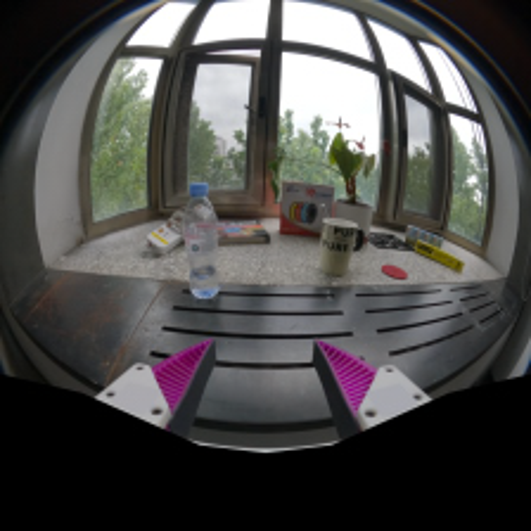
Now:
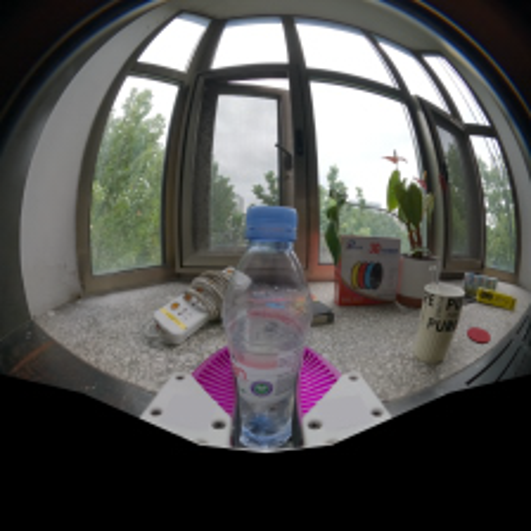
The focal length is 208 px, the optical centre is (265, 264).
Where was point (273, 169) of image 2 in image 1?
[242, 127]
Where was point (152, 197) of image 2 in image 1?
[140, 152]
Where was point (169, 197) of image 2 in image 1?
[154, 152]
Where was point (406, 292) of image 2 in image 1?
hidden
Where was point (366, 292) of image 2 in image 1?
[302, 225]
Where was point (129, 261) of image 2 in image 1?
[122, 207]
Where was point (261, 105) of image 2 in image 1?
[237, 71]
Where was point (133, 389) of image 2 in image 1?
[136, 279]
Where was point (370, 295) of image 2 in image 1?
[306, 227]
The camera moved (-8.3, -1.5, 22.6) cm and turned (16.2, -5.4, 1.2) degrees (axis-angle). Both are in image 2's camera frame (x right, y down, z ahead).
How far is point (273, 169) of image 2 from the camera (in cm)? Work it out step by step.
In image 1: (242, 127)
Lens distortion: too large to triangulate
Estimated depth ≈ 86.3 cm
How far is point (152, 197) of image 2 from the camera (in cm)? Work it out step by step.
In image 1: (140, 152)
Lens distortion: too large to triangulate
Estimated depth ≈ 82.5 cm
